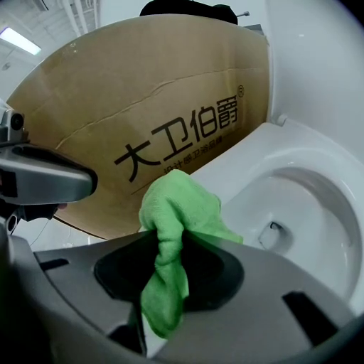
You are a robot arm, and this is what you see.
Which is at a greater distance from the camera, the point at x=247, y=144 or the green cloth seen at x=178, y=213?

the point at x=247, y=144

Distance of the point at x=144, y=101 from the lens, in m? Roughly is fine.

0.15 metres

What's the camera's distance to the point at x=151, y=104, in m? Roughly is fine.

0.16 metres

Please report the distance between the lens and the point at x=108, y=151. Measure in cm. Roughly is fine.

16 centimetres

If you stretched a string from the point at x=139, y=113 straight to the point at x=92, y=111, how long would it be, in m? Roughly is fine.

0.08 metres

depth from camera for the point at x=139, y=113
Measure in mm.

156 millimetres

